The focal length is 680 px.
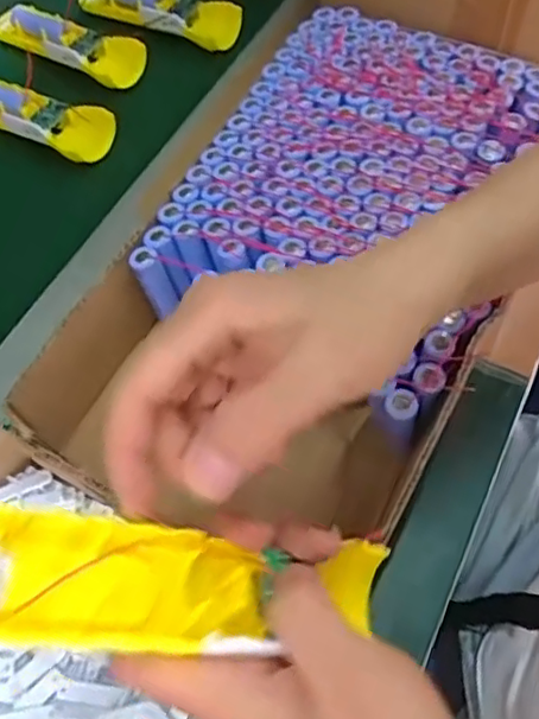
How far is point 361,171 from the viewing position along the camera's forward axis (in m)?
0.452

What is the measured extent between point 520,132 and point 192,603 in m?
0.378

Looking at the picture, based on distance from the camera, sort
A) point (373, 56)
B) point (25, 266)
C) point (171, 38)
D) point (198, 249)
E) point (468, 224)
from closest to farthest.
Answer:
point (468, 224)
point (198, 249)
point (373, 56)
point (171, 38)
point (25, 266)

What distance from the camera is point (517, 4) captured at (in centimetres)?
48.8

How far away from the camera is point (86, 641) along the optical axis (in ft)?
0.747

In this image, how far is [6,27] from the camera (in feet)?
2.056

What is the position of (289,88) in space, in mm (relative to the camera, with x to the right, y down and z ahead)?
(14, -199, 489)

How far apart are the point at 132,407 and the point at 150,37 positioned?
1.573ft

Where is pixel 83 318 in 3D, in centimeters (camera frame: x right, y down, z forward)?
(-11.8, -2.6, 43.6)

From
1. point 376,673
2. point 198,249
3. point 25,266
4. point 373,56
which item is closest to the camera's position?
point 376,673

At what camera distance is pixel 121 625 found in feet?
0.771

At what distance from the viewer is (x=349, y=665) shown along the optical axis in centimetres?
22.2

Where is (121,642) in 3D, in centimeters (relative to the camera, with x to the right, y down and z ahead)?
(-4.9, 9.4, 23.2)

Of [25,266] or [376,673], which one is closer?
[376,673]

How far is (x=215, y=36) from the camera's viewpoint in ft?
1.982

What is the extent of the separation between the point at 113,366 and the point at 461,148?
280 millimetres

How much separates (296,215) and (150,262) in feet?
0.325

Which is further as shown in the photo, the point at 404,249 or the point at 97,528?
the point at 404,249

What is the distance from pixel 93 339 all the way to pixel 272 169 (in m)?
0.166

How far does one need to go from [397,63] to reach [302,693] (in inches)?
17.13

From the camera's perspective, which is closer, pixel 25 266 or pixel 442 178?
pixel 442 178

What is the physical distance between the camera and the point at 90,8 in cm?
64.4

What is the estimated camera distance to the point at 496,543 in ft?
1.836
